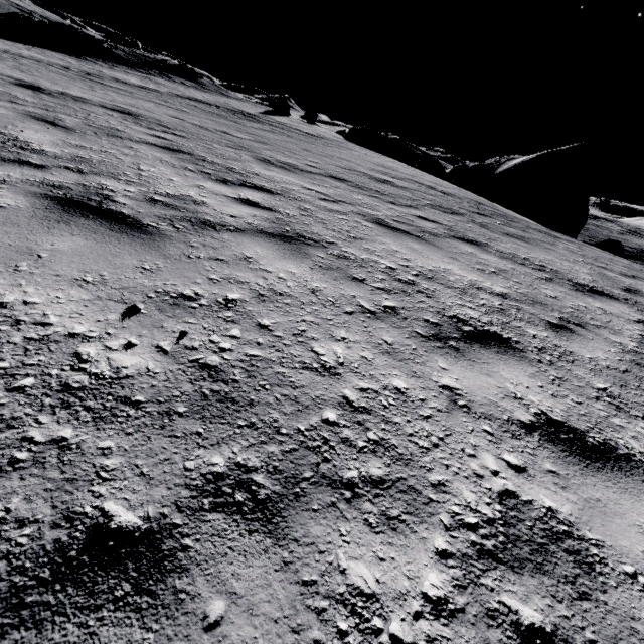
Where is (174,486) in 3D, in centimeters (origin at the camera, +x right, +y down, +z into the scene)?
(-50, 56, 109)

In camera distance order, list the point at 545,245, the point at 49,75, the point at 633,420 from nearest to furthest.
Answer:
the point at 633,420
the point at 545,245
the point at 49,75

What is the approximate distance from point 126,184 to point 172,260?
1.91m

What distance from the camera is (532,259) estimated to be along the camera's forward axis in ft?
20.4

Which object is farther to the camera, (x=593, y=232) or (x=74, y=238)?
(x=593, y=232)

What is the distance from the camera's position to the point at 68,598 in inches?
31.6

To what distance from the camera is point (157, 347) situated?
161cm

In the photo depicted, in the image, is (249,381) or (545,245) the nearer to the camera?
(249,381)

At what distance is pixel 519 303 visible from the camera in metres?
3.79

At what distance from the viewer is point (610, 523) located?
144 cm

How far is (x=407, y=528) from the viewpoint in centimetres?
118

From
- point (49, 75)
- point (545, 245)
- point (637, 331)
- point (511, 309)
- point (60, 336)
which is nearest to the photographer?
point (60, 336)

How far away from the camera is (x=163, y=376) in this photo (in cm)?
146

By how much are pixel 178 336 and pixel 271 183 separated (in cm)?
480

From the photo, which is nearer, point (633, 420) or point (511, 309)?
point (633, 420)

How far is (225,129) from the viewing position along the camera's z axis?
38.3ft

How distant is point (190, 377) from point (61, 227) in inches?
72.2

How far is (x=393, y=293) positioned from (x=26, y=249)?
2.73 metres

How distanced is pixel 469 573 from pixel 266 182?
5.90 metres

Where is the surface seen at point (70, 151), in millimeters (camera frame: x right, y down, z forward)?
(-3195, -2170, 4098)

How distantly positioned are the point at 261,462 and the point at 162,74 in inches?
1509

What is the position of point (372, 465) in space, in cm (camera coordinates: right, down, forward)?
(22, 61, 137)

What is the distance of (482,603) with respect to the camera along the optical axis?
1039 millimetres
